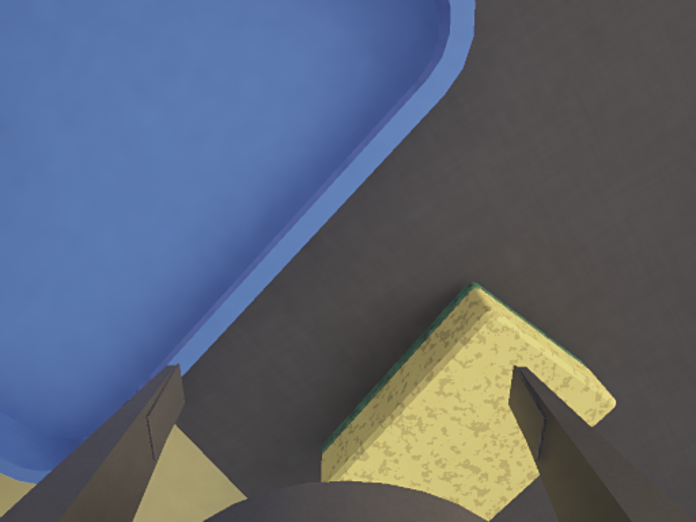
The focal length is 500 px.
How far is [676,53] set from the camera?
0.186 m

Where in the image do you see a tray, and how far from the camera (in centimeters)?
(178, 177), 19.4 centimeters

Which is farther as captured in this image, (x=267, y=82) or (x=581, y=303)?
(x=581, y=303)

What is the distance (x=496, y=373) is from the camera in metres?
0.195

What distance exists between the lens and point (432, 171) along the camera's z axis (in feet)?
0.652

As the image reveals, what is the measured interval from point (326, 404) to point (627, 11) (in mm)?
202

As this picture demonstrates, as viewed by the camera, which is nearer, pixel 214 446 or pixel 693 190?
pixel 693 190

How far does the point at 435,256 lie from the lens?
211 millimetres

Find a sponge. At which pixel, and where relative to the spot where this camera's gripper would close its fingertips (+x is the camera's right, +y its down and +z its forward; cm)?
[460, 408], offset (4.6, 2.0, 3.9)

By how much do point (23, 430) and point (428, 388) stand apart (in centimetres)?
18.8

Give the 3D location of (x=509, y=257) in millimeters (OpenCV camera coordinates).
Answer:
(69, -1, 212)

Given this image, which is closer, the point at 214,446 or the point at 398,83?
the point at 398,83

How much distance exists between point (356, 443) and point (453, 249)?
9.3 cm

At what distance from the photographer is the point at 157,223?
200mm

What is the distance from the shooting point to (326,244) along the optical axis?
208mm

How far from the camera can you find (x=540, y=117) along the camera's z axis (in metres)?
0.192

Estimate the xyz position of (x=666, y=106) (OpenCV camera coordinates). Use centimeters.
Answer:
(12.4, -6.0, 19.2)

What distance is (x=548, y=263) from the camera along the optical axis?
0.701ft

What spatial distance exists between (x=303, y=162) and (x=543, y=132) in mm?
95
